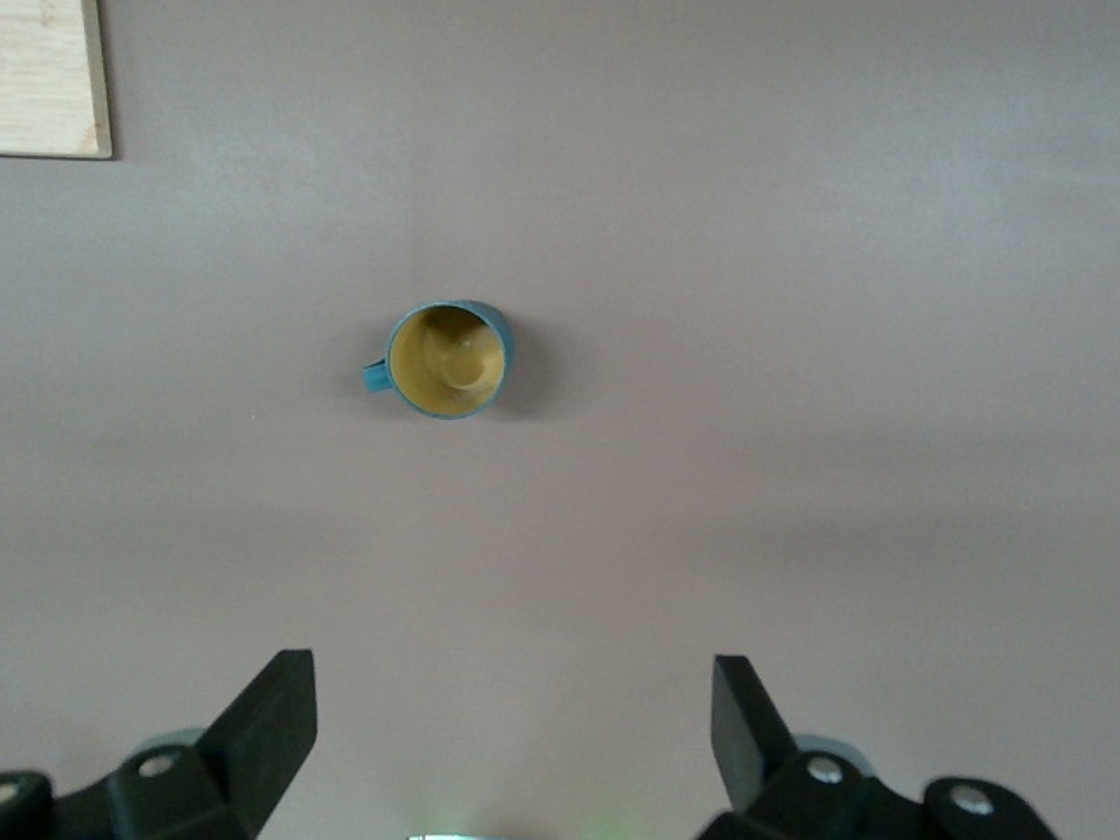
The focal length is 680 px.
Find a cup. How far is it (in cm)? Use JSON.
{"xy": [448, 350], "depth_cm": 55.3}
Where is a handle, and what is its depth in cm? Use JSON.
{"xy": [375, 375], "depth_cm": 52.8}
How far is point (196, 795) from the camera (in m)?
0.101
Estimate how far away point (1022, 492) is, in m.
0.567
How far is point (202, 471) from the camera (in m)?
0.580
